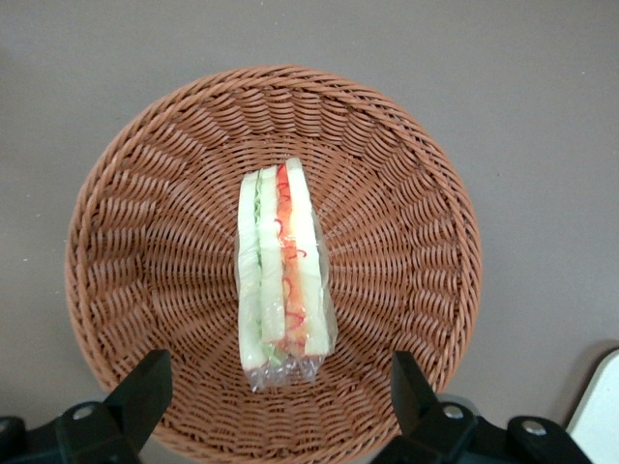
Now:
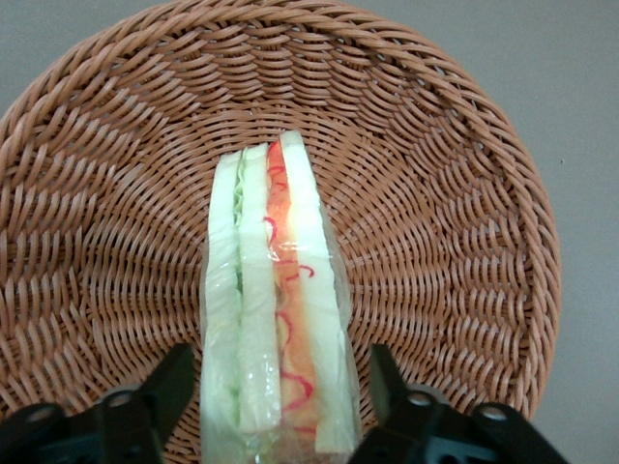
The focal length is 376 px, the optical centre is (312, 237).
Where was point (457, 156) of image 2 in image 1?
[411, 174]
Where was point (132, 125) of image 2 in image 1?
[182, 153]
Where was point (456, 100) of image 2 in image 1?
[406, 138]
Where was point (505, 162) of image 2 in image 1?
[440, 181]
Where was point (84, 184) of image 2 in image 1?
[148, 194]
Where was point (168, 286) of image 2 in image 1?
[206, 267]
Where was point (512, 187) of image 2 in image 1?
[446, 197]
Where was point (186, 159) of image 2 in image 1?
[219, 176]
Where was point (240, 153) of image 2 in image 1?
[257, 173]
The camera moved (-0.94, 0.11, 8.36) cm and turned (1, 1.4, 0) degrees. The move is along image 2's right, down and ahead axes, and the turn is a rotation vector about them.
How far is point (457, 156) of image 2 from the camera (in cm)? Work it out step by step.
Same point in image 1: (411, 174)
Lens distortion: small
Without the rotation = (411, 174) rotated by (-1, -1.4, 0) degrees = (401, 181)
Disparity in x = 401 - 457 = -56 px
Pixels from centre = 401 - 312 = 89 px
Depth = (focal length × move right - pixels from centre × move ahead) / disparity = (376 × (-0.94) - 89 × 8.36) / (-56) = (-353.44 - 744.04) / (-56) = -1097.48 / (-56) = 19.6 cm
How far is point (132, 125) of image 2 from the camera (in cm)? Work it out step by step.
Same point in image 1: (182, 153)
Lens distortion: small
Without the rotation = (182, 153) rotated by (-1, -1.4, 0) degrees = (172, 159)
Disparity in x = 172 - 132 = 40 px
Pixels from centre = 172 - 312 = -140 px
Depth = (focal length × move right - pixels from centre × move ahead) / disparity = (376 × (-0.94) - (-140) × 8.36) / 40 = (-353.44 - (-1170.4)) / 40 = 816.96 / 40 = 20.4 cm
